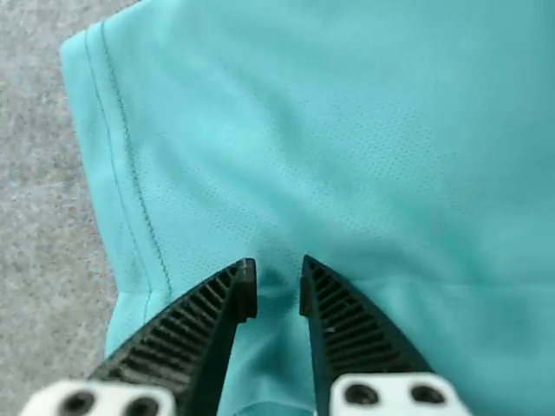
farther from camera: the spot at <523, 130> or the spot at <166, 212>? the spot at <166, 212>
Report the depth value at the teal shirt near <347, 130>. approximately 12.4 cm
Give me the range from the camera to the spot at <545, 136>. approximately 11.0 cm
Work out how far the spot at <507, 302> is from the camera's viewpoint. approximately 11.1 cm
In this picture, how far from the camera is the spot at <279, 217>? approximately 12.8 cm
